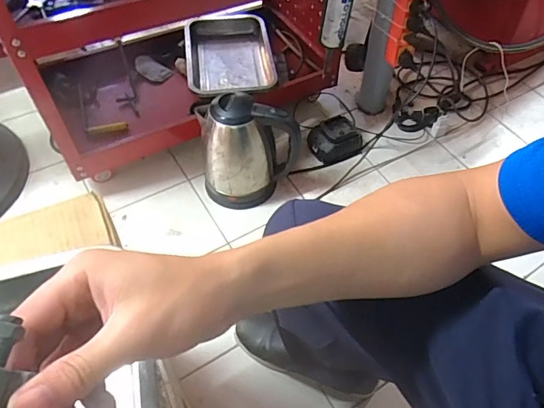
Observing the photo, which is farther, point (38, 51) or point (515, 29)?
point (515, 29)

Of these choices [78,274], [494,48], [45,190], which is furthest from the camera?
[45,190]

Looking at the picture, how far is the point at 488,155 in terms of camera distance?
42.37 inches

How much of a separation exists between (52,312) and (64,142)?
74.8 centimetres

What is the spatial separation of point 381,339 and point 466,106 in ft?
3.090

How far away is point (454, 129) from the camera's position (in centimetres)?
112.4

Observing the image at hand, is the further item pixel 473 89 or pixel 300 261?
pixel 473 89

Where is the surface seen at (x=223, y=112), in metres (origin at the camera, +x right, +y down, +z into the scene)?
(-0.088, -0.172, 0.866)

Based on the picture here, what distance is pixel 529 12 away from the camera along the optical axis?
1.110m

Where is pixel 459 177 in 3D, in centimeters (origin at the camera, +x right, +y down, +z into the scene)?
(16.4, -2.3, 38.4)

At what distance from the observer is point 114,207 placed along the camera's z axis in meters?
1.026

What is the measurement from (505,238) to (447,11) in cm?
91.0

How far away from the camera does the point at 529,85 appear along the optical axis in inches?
47.92

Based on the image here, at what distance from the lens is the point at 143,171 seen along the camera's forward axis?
1.072m

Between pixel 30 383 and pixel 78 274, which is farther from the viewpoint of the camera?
pixel 78 274

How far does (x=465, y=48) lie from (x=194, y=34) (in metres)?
0.779

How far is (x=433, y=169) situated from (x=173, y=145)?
2.022 feet

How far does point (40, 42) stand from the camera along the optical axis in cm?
73.1

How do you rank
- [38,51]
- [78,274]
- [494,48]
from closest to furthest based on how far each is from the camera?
[78,274]
[38,51]
[494,48]

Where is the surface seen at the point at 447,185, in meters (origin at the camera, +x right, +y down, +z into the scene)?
(0.150, -0.016, 0.376)

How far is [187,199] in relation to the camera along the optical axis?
40.62 inches

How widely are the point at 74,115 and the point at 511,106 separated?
107.9 centimetres

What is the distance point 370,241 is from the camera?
1.080 feet
